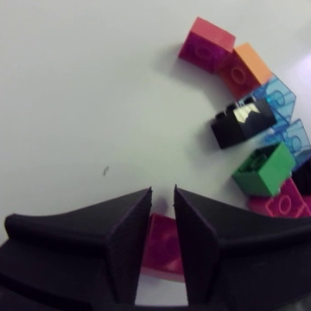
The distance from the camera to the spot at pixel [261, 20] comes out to 16.4 cm.
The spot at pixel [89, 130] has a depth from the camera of 12.0 cm.
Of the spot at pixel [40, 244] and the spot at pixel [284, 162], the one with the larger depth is the spot at pixel [284, 162].
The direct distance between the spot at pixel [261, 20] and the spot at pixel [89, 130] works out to 22.3 cm.
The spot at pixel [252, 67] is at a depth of 11.0 cm.
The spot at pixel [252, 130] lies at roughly 10.9 cm from the camera.
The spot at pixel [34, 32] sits 12.1 cm from the camera.
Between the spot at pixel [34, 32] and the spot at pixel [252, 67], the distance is 17.8 cm.
